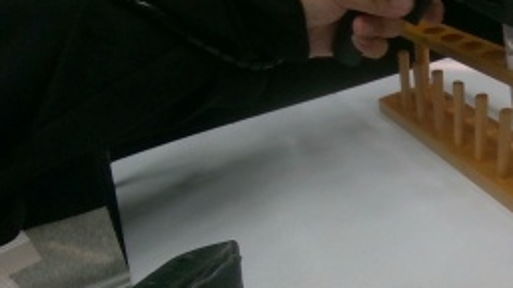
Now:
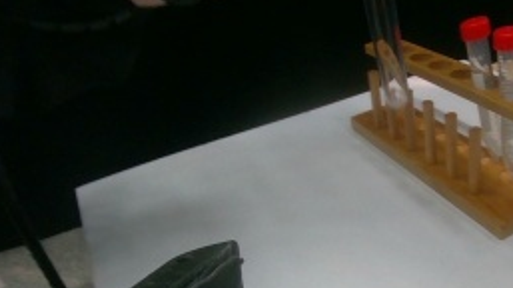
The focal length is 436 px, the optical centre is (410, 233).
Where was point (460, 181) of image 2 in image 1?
[488, 164]
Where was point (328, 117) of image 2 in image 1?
[356, 98]
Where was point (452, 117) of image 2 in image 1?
[483, 97]
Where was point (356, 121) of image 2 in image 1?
[384, 102]
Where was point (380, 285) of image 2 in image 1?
[405, 264]
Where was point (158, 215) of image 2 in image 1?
[189, 190]
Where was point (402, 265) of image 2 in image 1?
[428, 245]
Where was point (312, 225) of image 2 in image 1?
[338, 204]
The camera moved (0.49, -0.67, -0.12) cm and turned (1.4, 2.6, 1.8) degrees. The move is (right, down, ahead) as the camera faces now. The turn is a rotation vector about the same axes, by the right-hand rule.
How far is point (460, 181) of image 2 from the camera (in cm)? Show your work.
Match in image 1: (488, 164)
Lens distortion: small
With the camera's turn undone = (488, 164) rotated by (-1.4, -2.6, -1.8) degrees = (465, 173)
Parallax in y = 173 - 181 = -8 px, too small to triangulate
Estimated depth ~ 36.8 cm
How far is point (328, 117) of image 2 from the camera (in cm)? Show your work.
Match in image 1: (356, 98)
Lens distortion: small
With the camera's turn undone = (356, 98) rotated by (-1.4, -2.6, -1.8) degrees = (332, 111)
Parallax in y = 111 - 117 = -6 px, too small to triangulate
Estimated depth ~ 51.4 cm
